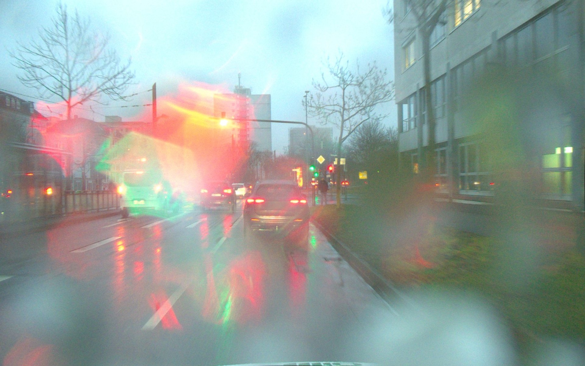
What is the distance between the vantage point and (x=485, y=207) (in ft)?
61.3

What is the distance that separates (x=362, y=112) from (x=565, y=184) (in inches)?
396

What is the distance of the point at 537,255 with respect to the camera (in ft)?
23.7

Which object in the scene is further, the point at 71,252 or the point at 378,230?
the point at 378,230

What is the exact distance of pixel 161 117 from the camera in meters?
36.0

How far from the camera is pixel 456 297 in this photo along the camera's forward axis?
5768 mm

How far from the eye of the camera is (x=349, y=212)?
20.0 m

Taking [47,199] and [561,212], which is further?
[47,199]

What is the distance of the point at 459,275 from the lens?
6.74 metres

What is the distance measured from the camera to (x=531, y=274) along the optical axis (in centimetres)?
606

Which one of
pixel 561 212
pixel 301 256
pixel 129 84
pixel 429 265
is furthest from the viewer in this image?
pixel 129 84

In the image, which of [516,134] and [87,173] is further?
[87,173]

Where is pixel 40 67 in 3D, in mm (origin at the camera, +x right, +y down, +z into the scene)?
(-10944, -4579, 21004)

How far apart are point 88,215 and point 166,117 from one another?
1665 cm

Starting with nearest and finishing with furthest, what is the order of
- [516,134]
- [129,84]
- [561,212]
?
[561,212]
[516,134]
[129,84]

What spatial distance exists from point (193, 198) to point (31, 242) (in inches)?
529

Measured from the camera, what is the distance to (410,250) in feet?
30.1

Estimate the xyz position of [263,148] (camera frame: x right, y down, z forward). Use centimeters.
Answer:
(-89, -79, 1300)

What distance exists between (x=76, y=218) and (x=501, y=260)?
16.6 meters

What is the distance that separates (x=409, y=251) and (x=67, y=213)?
1515 cm

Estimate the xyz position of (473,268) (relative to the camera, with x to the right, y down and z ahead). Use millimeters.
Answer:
(2470, 1177, 6885)

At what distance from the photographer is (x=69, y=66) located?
845 inches

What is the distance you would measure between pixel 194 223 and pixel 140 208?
4483mm
